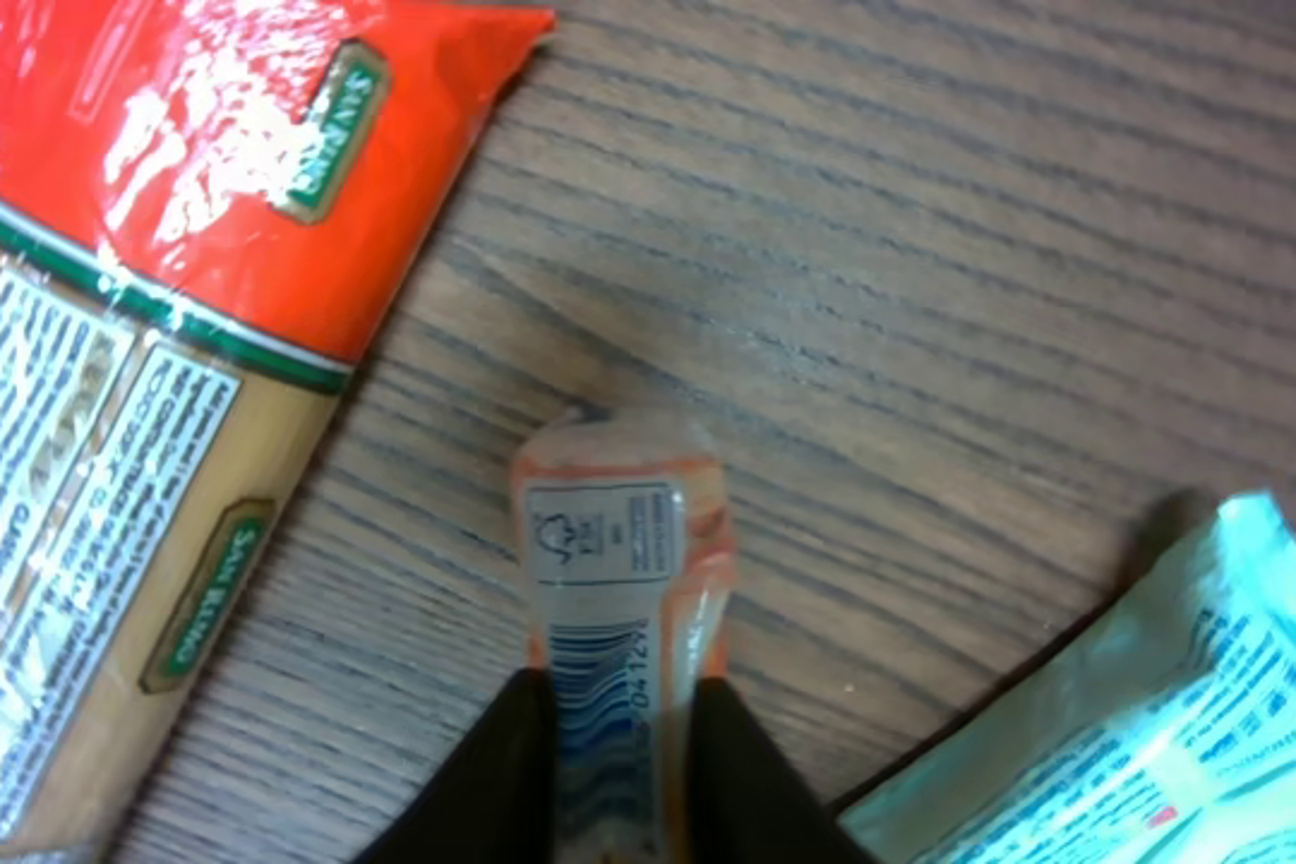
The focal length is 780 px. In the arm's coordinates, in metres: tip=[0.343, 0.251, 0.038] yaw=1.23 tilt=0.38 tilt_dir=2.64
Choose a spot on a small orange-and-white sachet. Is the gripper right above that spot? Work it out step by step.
Small orange-and-white sachet: at (618, 553)
Where the gripper would land: (622, 714)
Gap right in the image: about -0.001 m
Gap up in the image: about 0.022 m
Image right, in the arm's axes = (cos(yaw), sin(yaw)) = (cos(1.23), sin(1.23)) = (0.334, 0.942)
Image up, in the arm's axes = (-sin(yaw), cos(yaw)) = (-0.942, 0.334)
Move = gap right * image right + gap up * image up = -0.001 * (0.334, 0.942) + 0.022 * (-0.942, 0.334) = (-0.021, 0.006) m
New position = tip + move = (0.343, 0.251) + (-0.021, 0.006) = (0.322, 0.257) m
Length of the move = sqrt((-0.021)^2 + 0.006^2) = 0.022 m
Lined up (within 0.02 m)? 0.022 >= 0.02, so no
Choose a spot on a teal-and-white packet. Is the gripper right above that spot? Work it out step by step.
Teal-and-white packet: at (1172, 718)
Where the gripper would land: (622, 714)
Gap right in the image: about 0.081 m
Gap up in the image: about -0.008 m
Image right, in the arm's axes = (cos(yaw), sin(yaw)) = (cos(1.23), sin(1.23)) = (0.334, 0.942)
Image up, in the arm's axes = (-sin(yaw), cos(yaw)) = (-0.942, 0.334)
Move = gap right * image right + gap up * image up = 0.081 * (0.334, 0.942) + (-0.008) * (-0.942, 0.334) = (0.035, 0.074) m
New position = tip + move = (0.343, 0.251) + (0.035, 0.074) = (0.378, 0.325) m
Length of the move = sqrt(0.035^2 + 0.074^2) = 0.082 m
Lined up (within 0.02 m)? 0.082 >= 0.02, so no
